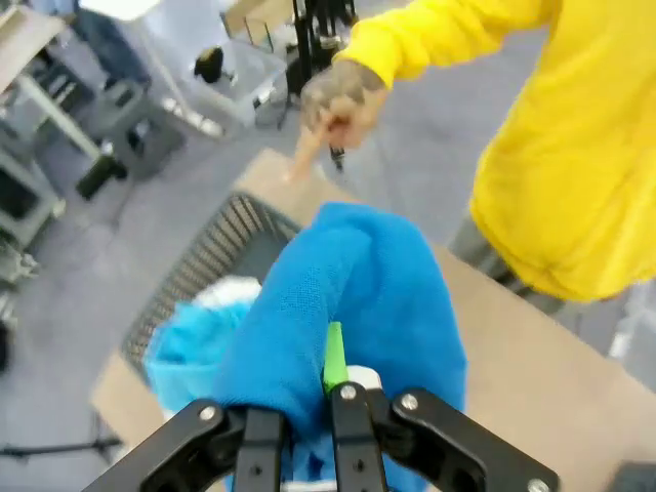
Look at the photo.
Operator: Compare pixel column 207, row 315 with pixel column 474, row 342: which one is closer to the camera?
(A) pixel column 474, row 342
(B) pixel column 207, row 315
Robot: B
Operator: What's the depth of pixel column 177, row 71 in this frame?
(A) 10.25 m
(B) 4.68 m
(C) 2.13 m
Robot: C
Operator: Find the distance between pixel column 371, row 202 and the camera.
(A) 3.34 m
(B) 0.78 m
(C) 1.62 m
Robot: C
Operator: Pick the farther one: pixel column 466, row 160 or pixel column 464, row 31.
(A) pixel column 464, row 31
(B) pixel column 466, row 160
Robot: B
